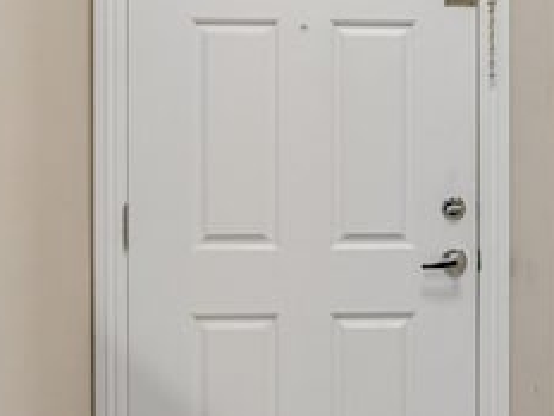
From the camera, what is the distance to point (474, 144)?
1880 millimetres

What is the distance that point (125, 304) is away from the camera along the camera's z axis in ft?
6.44

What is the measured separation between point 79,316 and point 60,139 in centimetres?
45

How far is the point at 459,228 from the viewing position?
190cm

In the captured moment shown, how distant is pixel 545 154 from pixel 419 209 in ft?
1.22

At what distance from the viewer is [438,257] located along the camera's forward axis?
191 centimetres

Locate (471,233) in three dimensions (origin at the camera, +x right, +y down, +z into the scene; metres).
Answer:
(0.52, 0.06, 1.90)

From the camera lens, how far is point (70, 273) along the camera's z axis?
186cm

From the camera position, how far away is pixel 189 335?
1.97 m

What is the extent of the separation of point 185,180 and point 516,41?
3.10 feet

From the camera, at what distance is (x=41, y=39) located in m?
1.69

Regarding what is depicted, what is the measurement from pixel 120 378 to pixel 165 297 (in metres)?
0.23

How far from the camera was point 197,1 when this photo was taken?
6.22 feet

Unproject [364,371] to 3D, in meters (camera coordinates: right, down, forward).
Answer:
(0.24, 0.43, 1.95)

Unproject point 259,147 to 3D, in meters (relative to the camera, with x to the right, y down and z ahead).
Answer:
(-0.04, -0.16, 1.92)

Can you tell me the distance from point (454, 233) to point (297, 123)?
1.66ft

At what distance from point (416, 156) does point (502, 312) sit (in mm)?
470

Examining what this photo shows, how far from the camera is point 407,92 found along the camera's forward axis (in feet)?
6.16
